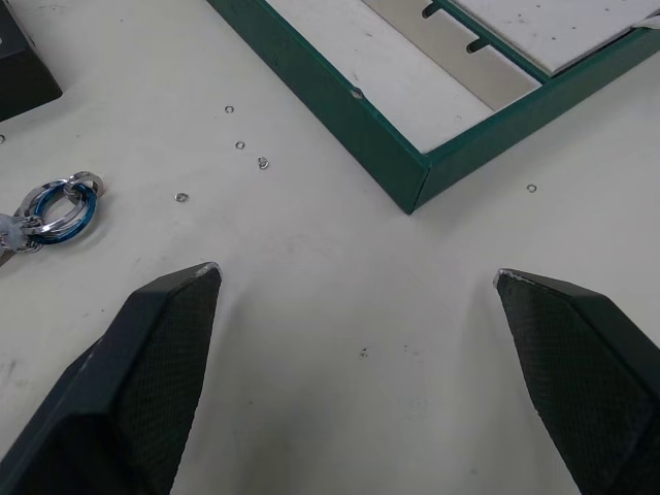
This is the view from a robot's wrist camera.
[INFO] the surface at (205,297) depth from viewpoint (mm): 93
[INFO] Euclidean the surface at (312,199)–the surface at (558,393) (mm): 84
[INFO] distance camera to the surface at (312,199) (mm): 129
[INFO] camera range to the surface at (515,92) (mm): 134
